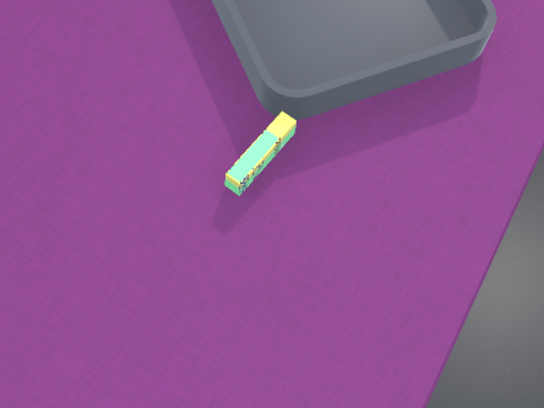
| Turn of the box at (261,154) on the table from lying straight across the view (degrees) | 53 degrees |
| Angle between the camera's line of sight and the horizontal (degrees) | 66 degrees |
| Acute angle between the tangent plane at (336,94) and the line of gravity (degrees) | 0 degrees |
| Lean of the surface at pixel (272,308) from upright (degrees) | 90 degrees |
